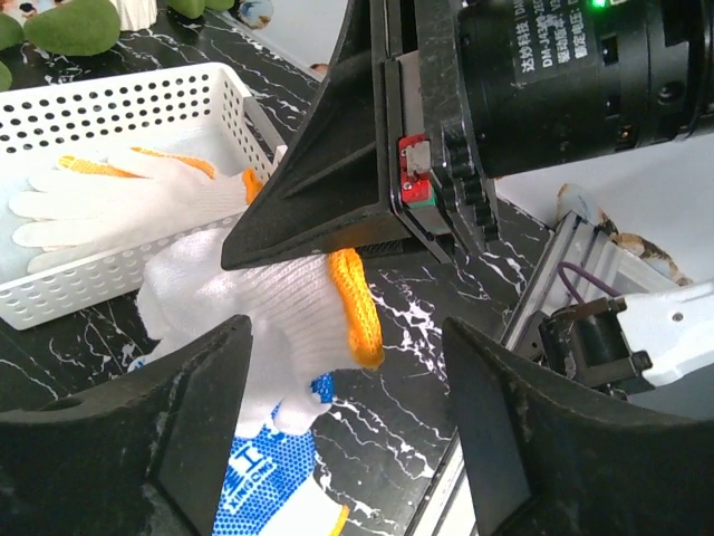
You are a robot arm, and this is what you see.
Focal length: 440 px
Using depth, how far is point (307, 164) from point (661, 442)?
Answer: 139 millimetres
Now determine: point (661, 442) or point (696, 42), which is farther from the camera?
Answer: Point (696, 42)
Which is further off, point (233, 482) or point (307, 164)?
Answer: Point (233, 482)
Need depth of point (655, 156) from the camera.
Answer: 529 millimetres
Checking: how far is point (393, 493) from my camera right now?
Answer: 383 millimetres
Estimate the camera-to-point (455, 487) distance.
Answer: 398 millimetres
